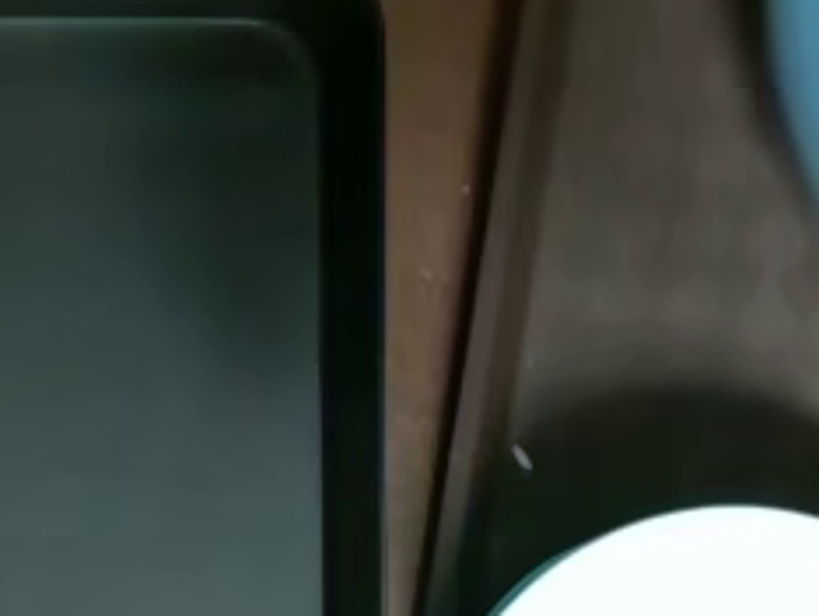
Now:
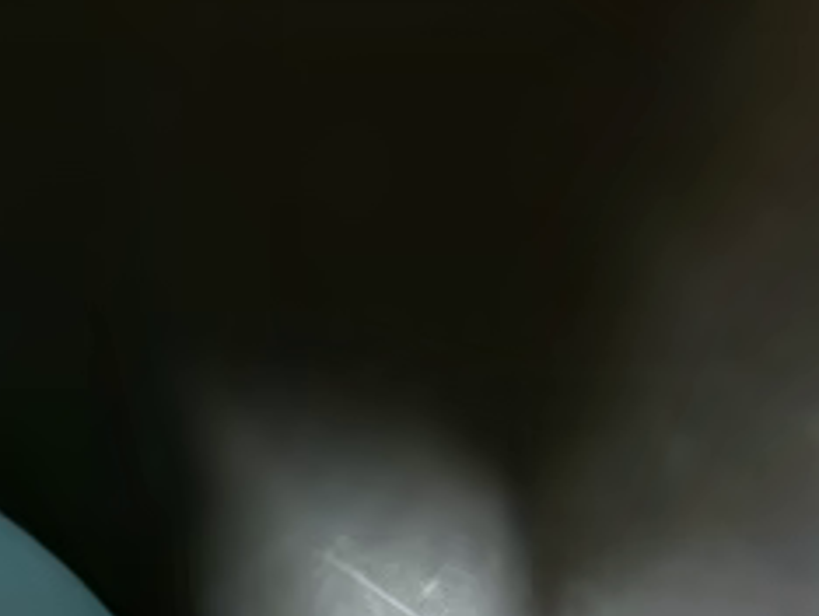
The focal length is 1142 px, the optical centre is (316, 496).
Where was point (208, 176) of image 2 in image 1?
out of view
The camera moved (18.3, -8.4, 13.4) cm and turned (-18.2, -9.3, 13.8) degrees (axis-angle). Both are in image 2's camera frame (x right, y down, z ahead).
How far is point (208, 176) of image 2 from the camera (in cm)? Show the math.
Same point in image 1: out of view, so can't triangulate
Depth by eye ~ 9.7 cm
